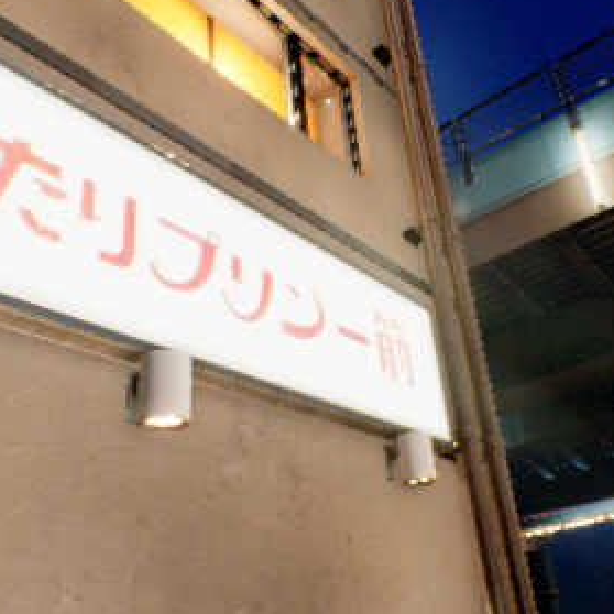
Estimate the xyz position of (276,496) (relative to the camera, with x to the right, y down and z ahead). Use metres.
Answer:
(-0.19, 1.31, 4.88)

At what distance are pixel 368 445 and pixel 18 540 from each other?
314 centimetres

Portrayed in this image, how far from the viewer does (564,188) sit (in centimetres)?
1394

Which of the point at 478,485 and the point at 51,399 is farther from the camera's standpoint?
the point at 478,485

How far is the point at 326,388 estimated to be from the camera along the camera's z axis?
5389mm

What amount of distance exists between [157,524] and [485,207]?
1247cm

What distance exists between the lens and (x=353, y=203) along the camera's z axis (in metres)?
7.36

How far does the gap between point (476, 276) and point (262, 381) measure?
1175 cm

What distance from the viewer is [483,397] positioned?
733 cm

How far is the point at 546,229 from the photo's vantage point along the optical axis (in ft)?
45.6

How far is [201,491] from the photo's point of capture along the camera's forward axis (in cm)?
440

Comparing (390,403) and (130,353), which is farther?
(390,403)

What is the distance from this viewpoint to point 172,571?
403 centimetres

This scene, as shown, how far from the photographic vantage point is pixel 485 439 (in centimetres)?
713

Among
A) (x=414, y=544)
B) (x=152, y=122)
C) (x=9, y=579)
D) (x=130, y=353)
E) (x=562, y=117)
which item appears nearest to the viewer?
(x=9, y=579)

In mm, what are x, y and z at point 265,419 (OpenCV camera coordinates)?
(-278, 813, 5088)

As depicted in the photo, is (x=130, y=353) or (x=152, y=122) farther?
(x=152, y=122)

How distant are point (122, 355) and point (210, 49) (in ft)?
14.3

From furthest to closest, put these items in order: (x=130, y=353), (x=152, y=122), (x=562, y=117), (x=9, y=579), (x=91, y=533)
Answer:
(x=562, y=117) > (x=152, y=122) > (x=130, y=353) > (x=91, y=533) > (x=9, y=579)

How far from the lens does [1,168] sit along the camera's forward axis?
3890mm

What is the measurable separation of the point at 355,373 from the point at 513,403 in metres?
13.9

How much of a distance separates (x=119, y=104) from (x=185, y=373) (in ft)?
7.20

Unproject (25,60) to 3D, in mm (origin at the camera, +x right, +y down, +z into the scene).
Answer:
(-1745, -1543, 4628)
